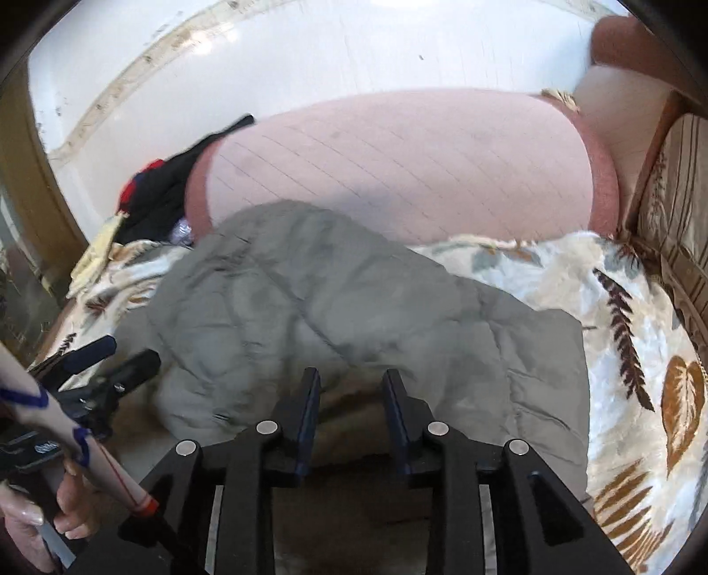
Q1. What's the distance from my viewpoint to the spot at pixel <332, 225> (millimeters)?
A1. 210

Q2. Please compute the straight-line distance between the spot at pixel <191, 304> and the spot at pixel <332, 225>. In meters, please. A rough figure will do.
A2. 0.13

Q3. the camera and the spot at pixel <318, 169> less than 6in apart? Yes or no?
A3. no

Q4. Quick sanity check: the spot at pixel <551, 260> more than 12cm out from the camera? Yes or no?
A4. yes

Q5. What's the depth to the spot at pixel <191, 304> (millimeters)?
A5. 181

